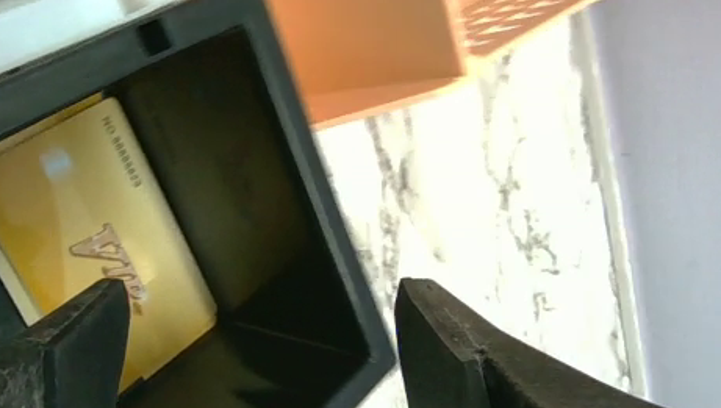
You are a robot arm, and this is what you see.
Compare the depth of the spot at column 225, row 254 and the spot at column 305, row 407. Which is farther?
the spot at column 225, row 254
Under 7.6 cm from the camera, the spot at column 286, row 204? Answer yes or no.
no
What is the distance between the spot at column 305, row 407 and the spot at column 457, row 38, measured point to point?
11.6 cm
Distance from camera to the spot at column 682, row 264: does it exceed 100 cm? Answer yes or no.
no
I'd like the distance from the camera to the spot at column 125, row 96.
21.1 cm
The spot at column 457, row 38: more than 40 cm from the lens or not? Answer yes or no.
no
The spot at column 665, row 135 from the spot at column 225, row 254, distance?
37.6 cm
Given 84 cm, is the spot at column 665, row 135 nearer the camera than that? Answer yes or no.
yes
